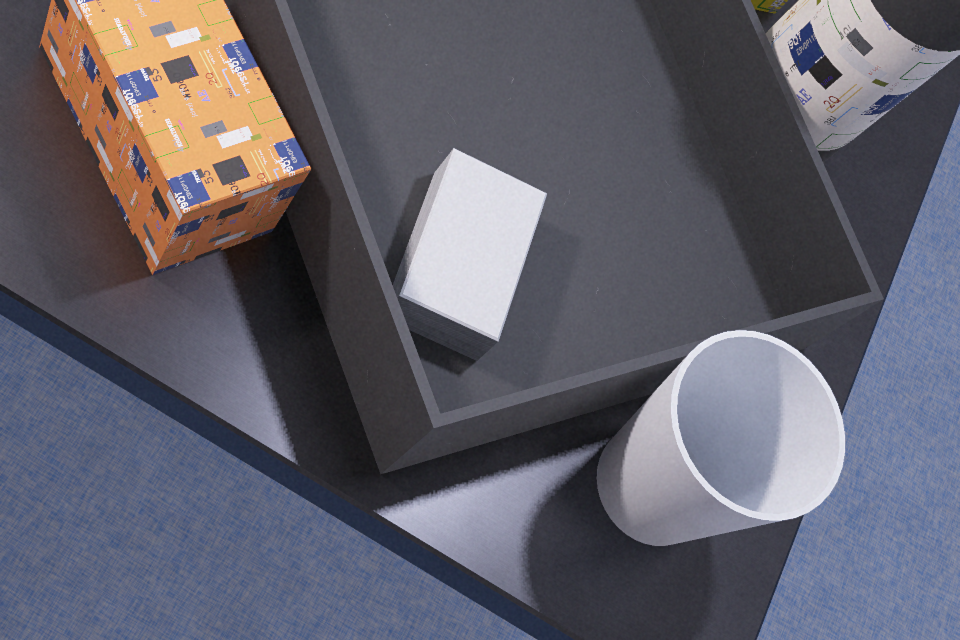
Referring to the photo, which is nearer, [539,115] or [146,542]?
[539,115]

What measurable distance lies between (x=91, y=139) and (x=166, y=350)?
10.8cm

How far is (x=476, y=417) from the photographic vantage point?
718 mm

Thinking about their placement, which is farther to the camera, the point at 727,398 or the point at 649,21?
the point at 649,21

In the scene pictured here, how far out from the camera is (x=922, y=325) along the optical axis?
189.9 cm

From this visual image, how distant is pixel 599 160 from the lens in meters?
0.877

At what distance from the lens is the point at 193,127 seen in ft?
2.349

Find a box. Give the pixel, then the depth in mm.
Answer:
[175, 121], 714 mm

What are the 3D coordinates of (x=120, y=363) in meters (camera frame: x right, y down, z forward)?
(-0.165, 0.020, 0.744)

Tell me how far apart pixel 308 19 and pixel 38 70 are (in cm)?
14.3

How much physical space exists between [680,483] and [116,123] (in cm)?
30.0

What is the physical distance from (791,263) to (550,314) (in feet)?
0.459

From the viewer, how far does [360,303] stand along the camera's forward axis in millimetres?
744

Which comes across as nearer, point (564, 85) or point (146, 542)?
point (564, 85)

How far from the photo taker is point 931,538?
1796mm

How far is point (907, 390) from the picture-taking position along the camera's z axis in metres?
1.857

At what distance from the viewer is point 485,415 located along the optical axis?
72.1 centimetres

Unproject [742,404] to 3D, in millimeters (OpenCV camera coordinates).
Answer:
(128, 41, 790)
